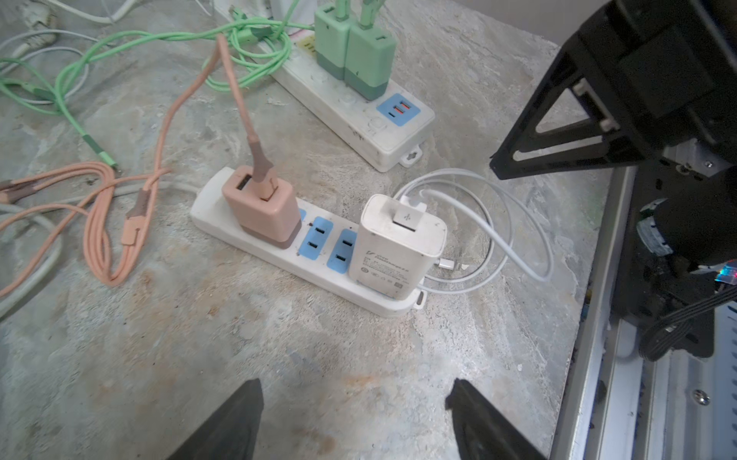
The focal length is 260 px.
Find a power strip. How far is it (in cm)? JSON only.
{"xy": [316, 257], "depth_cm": 19.3}
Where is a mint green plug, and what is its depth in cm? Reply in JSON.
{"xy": [331, 26], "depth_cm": 23.7}
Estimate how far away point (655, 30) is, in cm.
10.6
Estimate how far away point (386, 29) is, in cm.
36.5
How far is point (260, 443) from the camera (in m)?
0.166
